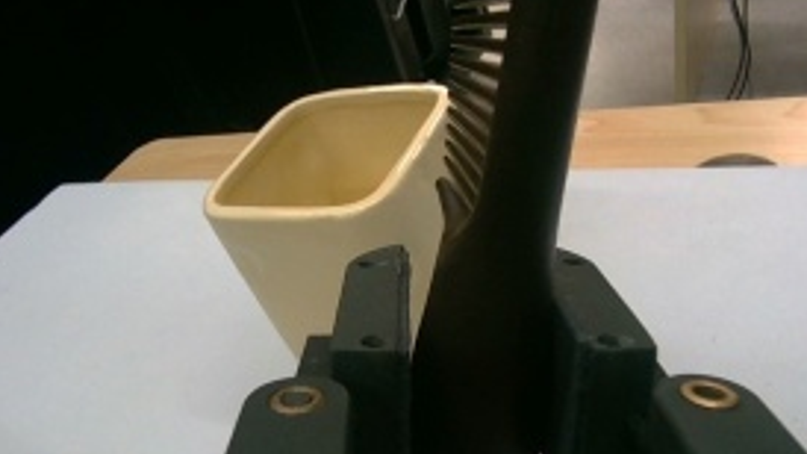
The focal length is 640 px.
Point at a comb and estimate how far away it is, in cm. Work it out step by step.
Pixel: (505, 228)
Endpoints: (424, 307), (553, 320)
Span in the image = √((553 − 424)² + (320 − 307)²) = 130 px
Actual span ≈ 1.8 cm
Distance = focal length × actual span / span in the image = 640 × 1.8 / 130 = 8.9 cm
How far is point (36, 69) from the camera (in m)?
1.165
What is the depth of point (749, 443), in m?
0.065
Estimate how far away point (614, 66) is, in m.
1.848
